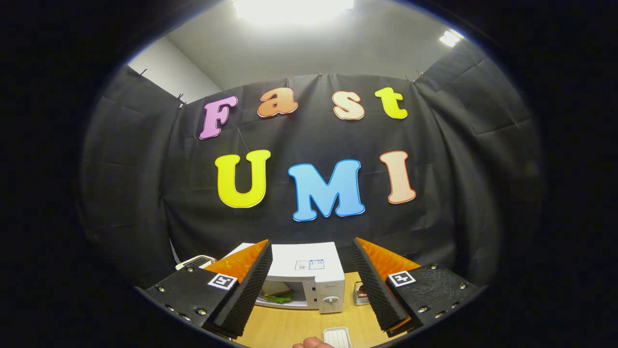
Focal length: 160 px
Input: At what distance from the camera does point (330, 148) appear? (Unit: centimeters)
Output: 74 cm.
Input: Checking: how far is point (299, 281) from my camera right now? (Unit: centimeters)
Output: 33 cm.
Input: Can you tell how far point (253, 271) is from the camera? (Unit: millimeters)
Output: 86 mm.
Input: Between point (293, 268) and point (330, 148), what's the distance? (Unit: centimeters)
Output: 61 cm.
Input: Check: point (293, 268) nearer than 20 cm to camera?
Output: No.
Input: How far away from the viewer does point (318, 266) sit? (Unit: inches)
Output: 16 in.
